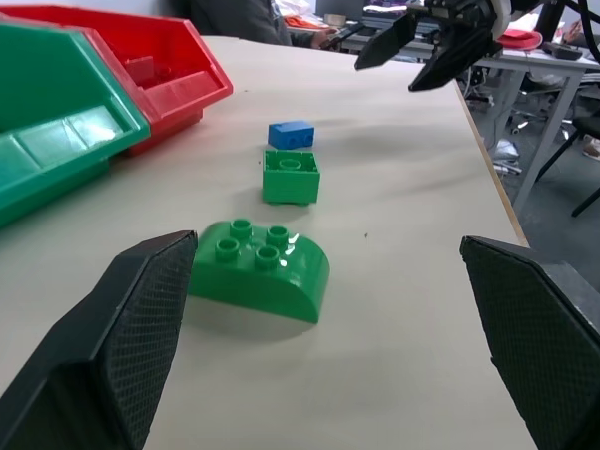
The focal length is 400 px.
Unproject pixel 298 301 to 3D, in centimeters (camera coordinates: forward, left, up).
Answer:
(14.8, 0.1, -2.9)

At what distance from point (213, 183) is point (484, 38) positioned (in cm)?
24.4

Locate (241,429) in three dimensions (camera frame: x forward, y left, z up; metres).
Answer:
(0.112, 0.017, -0.059)

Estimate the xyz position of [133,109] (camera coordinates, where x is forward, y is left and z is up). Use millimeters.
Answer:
(229, 98, 68)

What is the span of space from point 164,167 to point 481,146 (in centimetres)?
26.2

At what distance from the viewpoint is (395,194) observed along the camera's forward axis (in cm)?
25.1

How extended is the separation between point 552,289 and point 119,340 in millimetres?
74

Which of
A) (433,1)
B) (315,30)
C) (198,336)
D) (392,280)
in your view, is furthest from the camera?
(315,30)

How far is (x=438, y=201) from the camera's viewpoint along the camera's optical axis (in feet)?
0.812

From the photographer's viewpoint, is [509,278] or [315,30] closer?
[509,278]

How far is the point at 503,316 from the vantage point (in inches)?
3.25

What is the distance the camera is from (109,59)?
22.8 centimetres

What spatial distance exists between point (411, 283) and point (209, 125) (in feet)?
0.770

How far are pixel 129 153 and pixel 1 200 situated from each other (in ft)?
0.377

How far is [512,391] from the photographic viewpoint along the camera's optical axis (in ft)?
0.256

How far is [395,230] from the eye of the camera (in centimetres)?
21.4

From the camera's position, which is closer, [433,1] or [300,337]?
[300,337]

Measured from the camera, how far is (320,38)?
49.02 inches

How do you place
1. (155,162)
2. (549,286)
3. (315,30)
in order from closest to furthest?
1. (549,286)
2. (155,162)
3. (315,30)

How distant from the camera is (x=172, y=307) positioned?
84mm

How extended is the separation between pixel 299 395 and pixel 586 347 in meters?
0.086

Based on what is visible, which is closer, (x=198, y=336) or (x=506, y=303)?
(x=506, y=303)

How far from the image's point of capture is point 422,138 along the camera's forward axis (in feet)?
1.124
